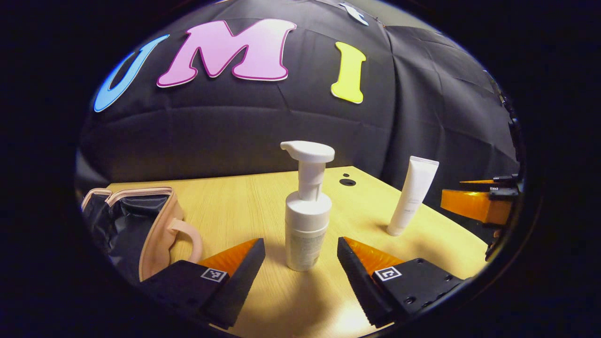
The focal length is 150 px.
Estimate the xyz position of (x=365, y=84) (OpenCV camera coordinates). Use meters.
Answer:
(0.258, -0.386, 0.456)

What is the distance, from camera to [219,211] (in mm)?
285

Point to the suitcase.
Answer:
[141, 225]

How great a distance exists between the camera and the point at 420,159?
185mm

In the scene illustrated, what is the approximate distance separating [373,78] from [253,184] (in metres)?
0.657

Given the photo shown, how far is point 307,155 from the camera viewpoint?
0.098 metres

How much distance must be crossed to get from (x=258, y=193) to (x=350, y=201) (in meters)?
0.233

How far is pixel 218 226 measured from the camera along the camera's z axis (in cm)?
24.1

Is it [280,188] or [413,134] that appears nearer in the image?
[280,188]

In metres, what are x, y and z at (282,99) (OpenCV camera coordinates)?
(-0.046, -0.224, 0.366)

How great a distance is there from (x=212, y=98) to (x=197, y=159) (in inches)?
7.89

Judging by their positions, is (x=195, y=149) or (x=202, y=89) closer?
(x=202, y=89)

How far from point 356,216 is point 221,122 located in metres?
0.413

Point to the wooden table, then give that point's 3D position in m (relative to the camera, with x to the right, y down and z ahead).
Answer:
(243, 206), at (-0.125, 0.090, 0.313)

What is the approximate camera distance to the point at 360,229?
0.841 feet

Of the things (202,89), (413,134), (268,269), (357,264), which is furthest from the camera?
(413,134)

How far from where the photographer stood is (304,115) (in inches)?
16.37

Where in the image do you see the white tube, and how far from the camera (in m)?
(413, 194), 0.188 m

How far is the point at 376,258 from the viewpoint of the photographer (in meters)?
0.087

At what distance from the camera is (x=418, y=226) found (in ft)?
0.808

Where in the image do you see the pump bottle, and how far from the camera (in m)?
(306,211), 0.114 m
